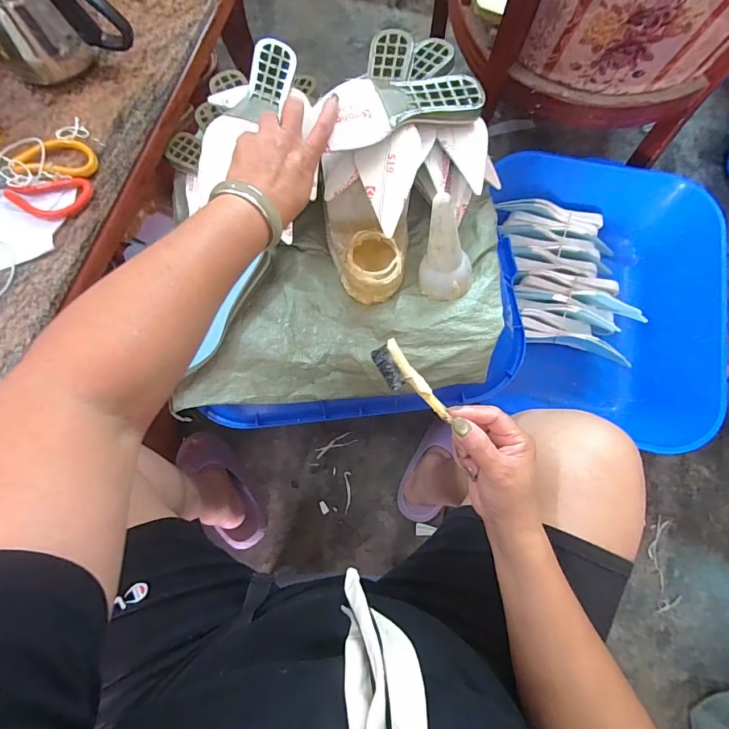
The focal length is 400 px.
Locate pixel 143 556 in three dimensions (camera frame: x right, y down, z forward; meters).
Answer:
(-0.215, 0.187, 0.388)

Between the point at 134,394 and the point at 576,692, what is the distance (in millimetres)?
403

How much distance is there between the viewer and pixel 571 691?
12.62 inches

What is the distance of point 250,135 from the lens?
1.245ft

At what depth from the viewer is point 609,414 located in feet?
2.928

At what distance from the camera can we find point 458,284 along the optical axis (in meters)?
0.506

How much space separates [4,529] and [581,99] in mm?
970

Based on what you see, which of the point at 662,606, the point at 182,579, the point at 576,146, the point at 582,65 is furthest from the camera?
the point at 576,146

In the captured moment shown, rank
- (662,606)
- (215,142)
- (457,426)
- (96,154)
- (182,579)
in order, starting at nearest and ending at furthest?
1. (457,426)
2. (182,579)
3. (215,142)
4. (96,154)
5. (662,606)

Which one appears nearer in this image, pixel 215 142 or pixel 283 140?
pixel 283 140

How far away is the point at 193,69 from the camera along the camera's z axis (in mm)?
592

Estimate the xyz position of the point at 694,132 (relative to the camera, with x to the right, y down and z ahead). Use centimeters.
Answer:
(88.9, -62.6, 107.5)

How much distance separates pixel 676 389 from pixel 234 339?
35.04 inches

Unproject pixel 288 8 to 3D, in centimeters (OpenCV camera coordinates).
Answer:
(-22.5, -104.7, 117.1)

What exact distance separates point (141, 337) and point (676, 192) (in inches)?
41.89

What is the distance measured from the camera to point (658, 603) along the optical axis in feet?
2.681

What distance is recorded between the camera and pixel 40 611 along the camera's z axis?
15.7 cm

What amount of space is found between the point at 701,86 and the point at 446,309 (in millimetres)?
709

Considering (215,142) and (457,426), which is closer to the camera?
(457,426)

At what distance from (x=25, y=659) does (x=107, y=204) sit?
1.714 feet

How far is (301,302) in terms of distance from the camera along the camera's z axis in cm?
53.6

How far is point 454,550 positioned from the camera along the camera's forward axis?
0.467 meters

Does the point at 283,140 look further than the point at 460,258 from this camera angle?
No
